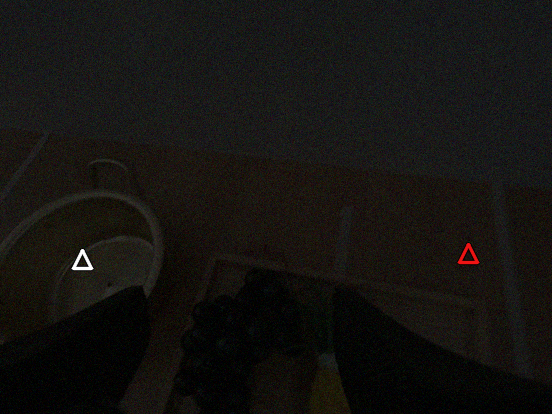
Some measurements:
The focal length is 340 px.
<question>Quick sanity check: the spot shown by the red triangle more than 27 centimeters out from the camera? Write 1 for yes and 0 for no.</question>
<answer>1</answer>
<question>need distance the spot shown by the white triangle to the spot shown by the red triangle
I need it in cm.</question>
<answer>42 centimeters</answer>
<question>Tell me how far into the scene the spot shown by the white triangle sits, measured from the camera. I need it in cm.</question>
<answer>38 centimeters</answer>
